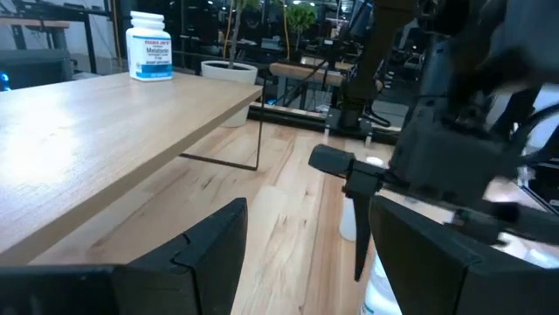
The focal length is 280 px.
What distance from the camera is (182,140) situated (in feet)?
0.71

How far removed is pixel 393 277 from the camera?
0.09 metres

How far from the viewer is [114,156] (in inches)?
6.97

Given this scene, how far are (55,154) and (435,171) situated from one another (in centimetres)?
23.2

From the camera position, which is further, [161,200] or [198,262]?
[161,200]

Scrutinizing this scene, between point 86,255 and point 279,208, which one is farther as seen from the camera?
point 279,208

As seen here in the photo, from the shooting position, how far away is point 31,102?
0.25 m

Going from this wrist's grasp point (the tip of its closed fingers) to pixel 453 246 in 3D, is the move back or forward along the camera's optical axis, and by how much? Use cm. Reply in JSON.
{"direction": "back", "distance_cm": 4.4}

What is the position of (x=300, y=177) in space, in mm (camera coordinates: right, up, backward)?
(33, -28, -503)

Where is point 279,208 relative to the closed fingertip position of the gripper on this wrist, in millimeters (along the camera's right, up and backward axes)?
(-13, -49, -297)

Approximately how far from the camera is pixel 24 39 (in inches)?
110.47

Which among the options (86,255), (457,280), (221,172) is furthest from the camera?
(221,172)

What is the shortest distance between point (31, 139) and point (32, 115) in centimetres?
5.4

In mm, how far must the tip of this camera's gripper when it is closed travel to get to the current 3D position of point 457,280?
57

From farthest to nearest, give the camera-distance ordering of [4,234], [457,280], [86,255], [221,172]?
[221,172], [86,255], [4,234], [457,280]

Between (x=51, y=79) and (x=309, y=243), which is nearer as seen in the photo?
(x=309, y=243)

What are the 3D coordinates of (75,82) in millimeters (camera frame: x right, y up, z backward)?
(-241, 92, -326)

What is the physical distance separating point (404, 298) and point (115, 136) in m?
0.21

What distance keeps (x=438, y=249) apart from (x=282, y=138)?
610mm

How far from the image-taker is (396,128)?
0.78 metres

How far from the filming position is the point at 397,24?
0.49m

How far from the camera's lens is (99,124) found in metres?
0.22

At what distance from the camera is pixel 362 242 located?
0.781ft

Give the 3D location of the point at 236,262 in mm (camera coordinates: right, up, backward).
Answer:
(-14, -32, -89)

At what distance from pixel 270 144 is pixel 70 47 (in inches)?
144.34

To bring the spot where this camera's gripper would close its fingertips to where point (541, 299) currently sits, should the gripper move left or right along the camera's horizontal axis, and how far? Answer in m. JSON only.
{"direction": "right", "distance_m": 0.029}

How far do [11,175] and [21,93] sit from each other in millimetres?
176
